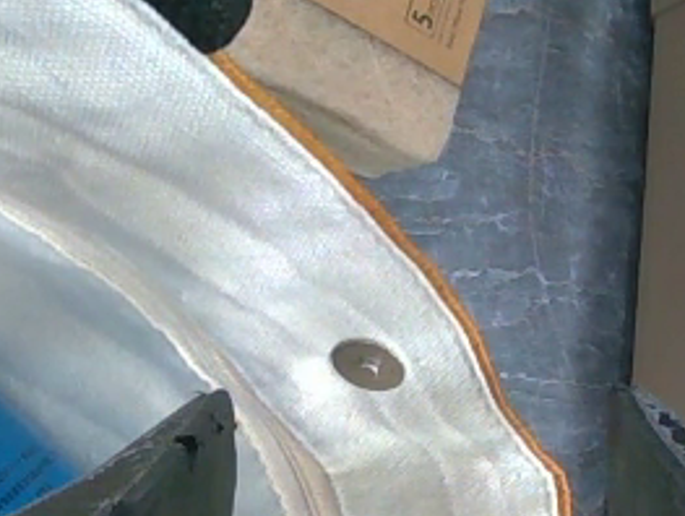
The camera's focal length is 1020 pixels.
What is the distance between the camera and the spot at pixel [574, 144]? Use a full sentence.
Along the camera's viewing axis, the spot at pixel [574, 144] is 44.1 centimeters out.

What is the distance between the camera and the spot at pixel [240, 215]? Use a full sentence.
Along the camera's viewing axis, the spot at pixel [240, 215] is 15.8 centimeters out.

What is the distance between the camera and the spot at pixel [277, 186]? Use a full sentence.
Along the camera's viewing axis, the spot at pixel [277, 186] is 15.1 centimeters out.

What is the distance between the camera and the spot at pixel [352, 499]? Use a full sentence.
Along the camera's viewing axis, the spot at pixel [352, 499] is 22.0 centimeters out.

